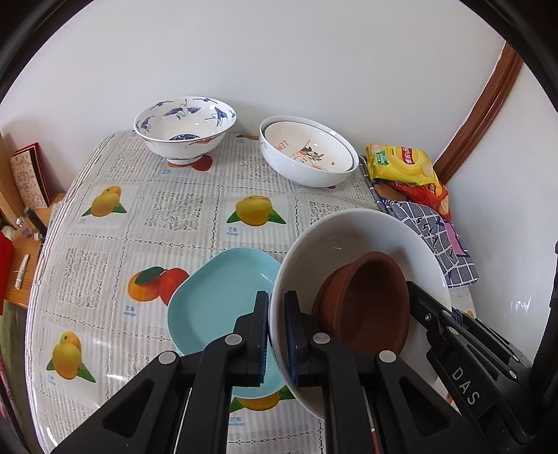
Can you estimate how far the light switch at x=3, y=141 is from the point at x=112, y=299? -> There isn't a light switch in this view.
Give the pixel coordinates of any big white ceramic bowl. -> x=352, y=244
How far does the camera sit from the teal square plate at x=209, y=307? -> 21.9 cm or so.
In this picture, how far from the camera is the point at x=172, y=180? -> About 31.5 cm from the camera.
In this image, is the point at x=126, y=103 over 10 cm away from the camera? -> yes
